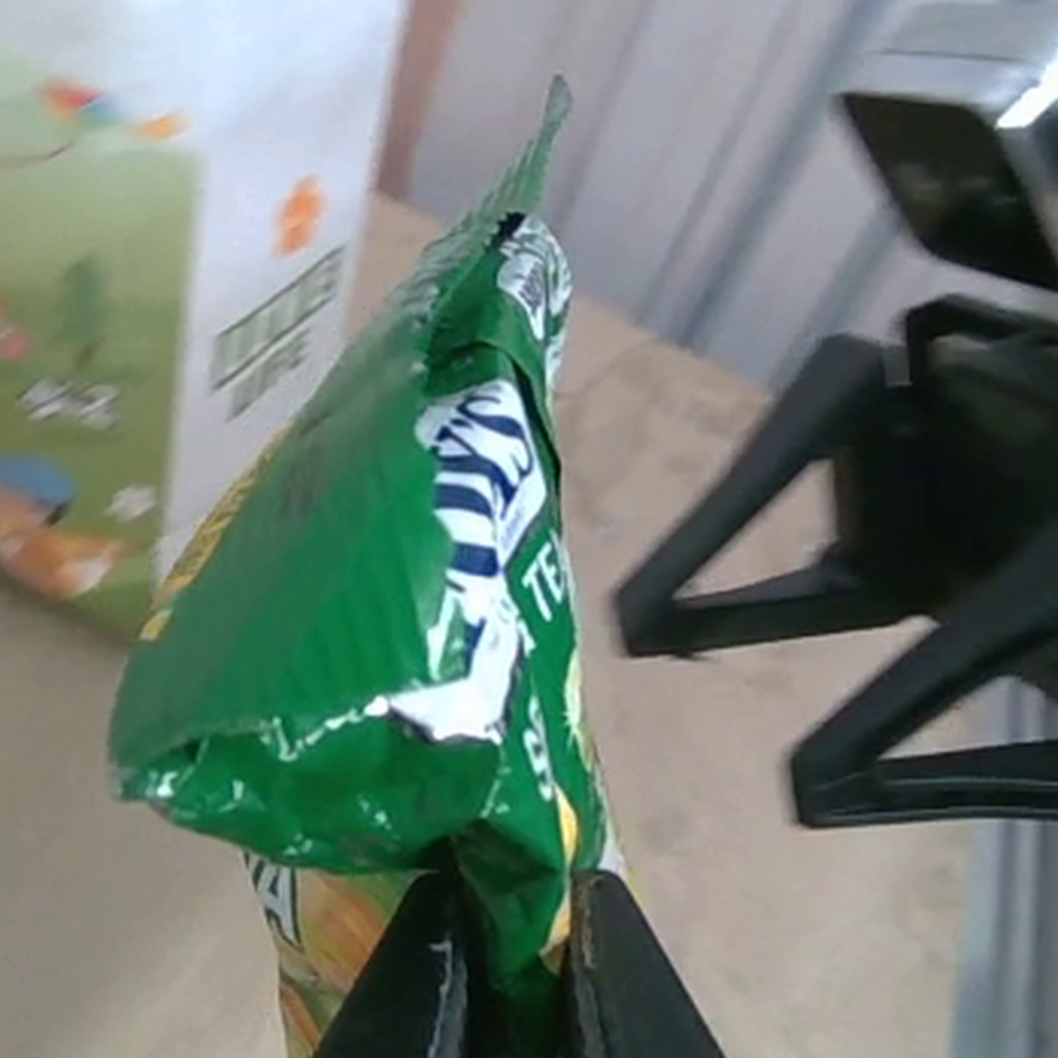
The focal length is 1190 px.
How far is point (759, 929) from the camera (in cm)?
43.2
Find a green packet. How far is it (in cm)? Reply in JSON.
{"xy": [347, 701], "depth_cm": 7.0}
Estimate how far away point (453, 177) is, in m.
0.757
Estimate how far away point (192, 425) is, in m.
0.367
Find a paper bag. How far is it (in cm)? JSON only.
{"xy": [31, 71], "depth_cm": 27.2}
